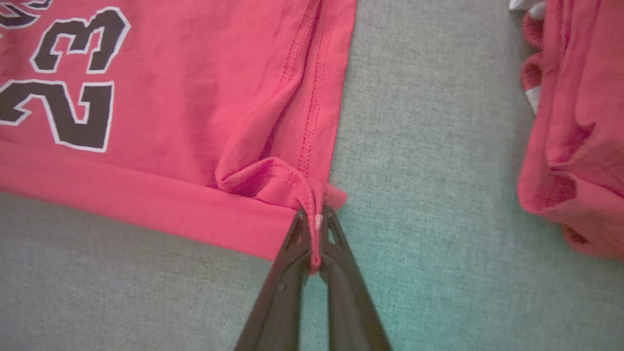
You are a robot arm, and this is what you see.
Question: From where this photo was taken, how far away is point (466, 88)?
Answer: 5.0 inches

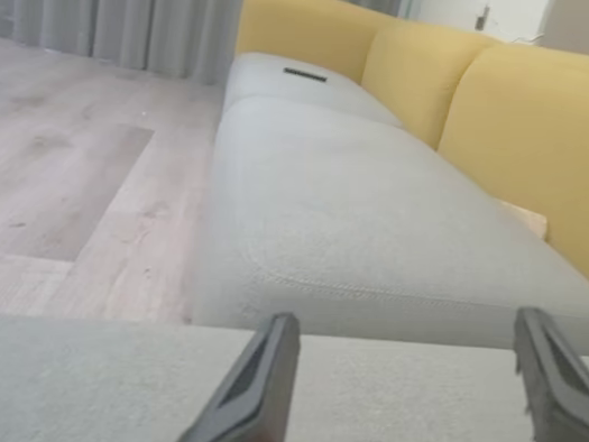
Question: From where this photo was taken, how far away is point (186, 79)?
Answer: 146.7 inches

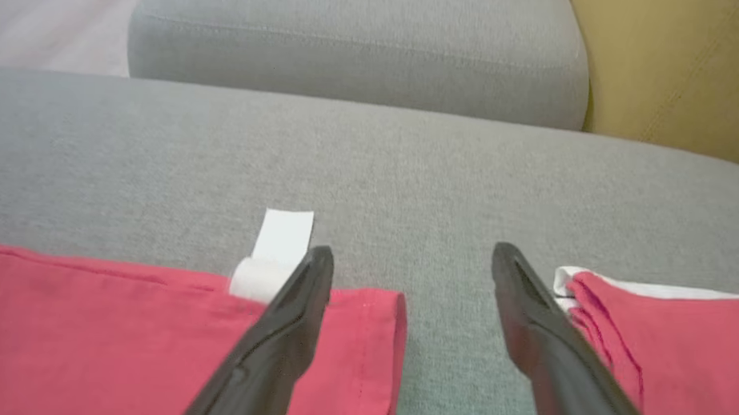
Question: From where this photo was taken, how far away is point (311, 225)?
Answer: 8.3 inches

